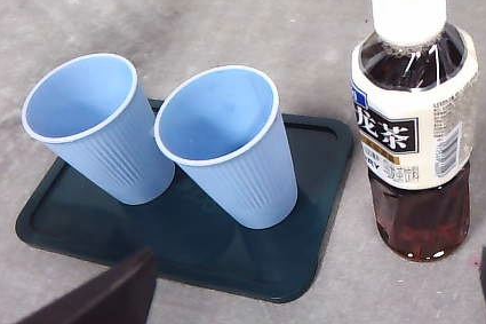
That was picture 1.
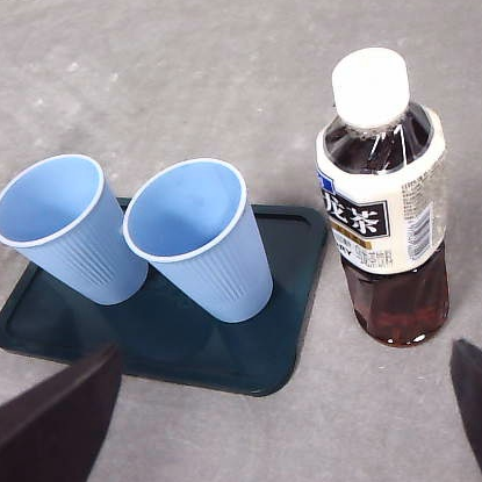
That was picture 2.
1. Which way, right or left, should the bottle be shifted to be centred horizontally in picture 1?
Left
